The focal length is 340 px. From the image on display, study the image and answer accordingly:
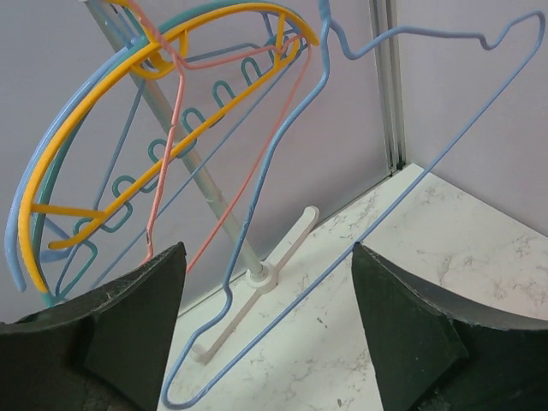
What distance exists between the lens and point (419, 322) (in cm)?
8.2

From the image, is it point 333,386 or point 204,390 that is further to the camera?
point 204,390

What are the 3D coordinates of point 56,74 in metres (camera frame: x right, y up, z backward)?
(-0.268, 0.163, -0.411)

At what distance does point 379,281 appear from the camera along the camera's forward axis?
4.39 inches

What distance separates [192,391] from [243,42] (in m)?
0.565

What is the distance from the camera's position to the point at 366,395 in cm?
47.0

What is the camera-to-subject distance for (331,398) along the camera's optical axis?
0.481 meters

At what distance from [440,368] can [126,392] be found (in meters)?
0.079

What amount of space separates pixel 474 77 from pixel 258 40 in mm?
333

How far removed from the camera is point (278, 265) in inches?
25.87

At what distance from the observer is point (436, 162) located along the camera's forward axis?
674mm

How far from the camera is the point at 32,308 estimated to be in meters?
0.568

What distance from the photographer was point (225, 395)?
534 millimetres

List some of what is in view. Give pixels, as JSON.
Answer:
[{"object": "hanger", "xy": [273, 147]}]

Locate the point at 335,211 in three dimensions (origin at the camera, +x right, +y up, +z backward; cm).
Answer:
(14.6, -1.1, -78.2)

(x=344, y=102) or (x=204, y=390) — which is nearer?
(x=204, y=390)

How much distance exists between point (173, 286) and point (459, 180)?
668mm

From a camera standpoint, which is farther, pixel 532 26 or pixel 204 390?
pixel 204 390
